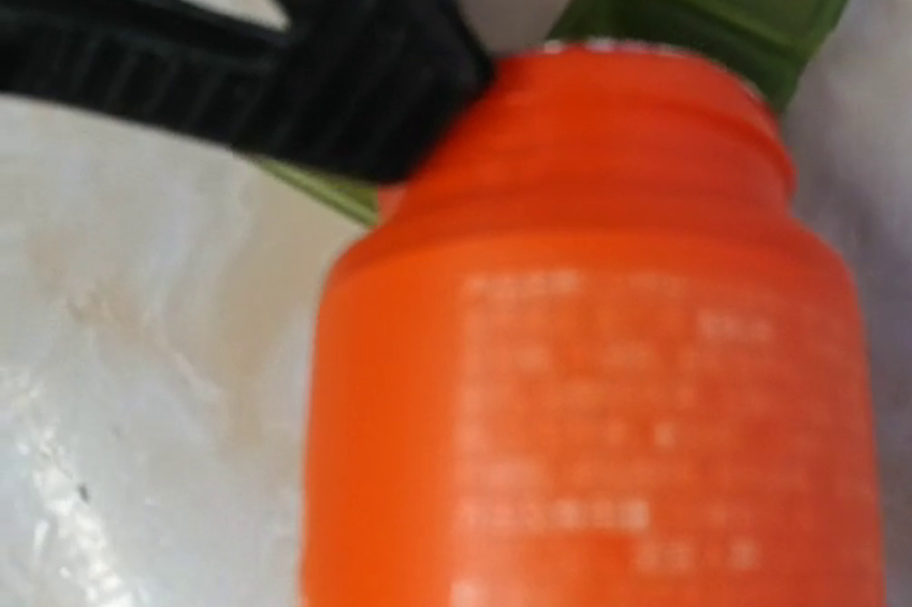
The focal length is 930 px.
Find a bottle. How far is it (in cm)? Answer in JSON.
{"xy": [591, 449], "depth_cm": 5.9}
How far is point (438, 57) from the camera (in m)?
0.07
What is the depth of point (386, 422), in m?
0.06
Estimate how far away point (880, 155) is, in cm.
16.9
